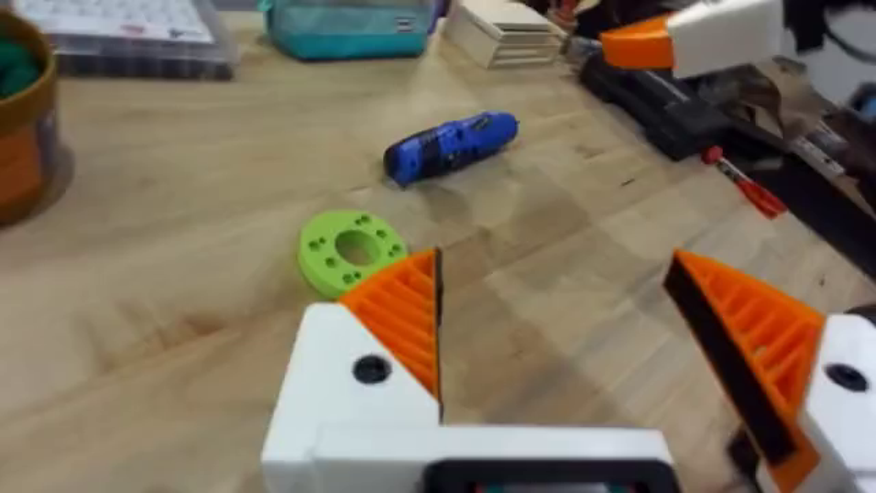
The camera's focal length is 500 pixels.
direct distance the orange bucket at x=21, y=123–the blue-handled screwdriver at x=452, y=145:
13.8 inches
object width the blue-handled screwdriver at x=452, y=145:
2.0 inches
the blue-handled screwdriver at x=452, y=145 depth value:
20.5 inches
